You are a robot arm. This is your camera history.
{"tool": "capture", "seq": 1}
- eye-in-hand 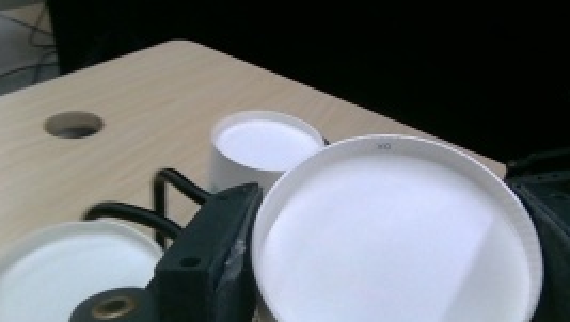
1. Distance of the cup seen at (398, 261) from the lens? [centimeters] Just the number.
8.1
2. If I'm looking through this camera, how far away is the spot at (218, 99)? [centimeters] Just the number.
54.8
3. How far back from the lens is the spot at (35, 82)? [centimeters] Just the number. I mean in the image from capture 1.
181.2
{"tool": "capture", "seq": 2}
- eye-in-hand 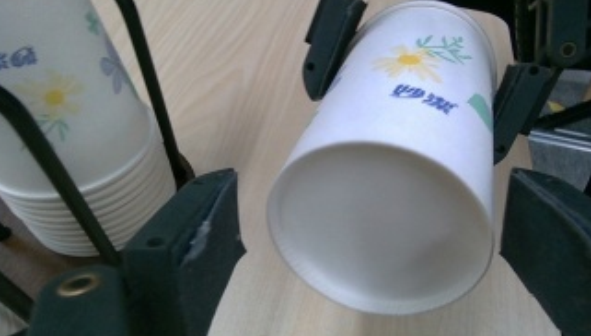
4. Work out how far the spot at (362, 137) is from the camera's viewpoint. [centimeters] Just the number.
8.3
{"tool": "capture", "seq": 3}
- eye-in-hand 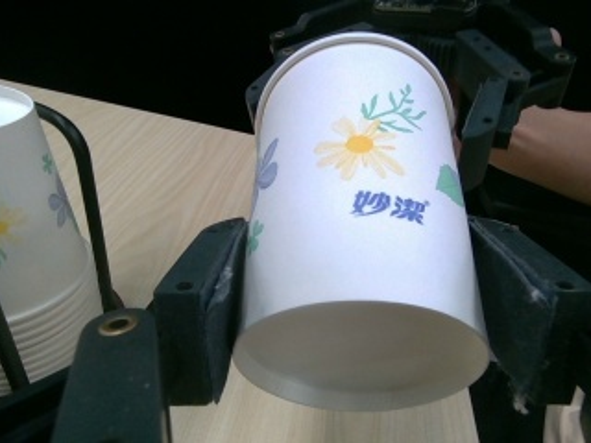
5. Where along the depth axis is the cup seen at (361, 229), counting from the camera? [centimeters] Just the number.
6.7
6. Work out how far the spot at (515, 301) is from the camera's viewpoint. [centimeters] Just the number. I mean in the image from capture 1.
7.3
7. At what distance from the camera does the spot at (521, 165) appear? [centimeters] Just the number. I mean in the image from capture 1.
32.2
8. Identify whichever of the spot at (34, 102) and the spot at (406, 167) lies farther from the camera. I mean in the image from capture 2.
spot at (34, 102)
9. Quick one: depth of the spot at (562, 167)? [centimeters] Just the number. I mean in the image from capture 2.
116.6
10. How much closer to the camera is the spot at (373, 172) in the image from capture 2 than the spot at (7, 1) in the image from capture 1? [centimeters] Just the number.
162.2
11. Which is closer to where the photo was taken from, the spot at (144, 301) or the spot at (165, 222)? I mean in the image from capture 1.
spot at (144, 301)
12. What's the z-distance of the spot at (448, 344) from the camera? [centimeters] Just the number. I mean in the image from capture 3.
7.1
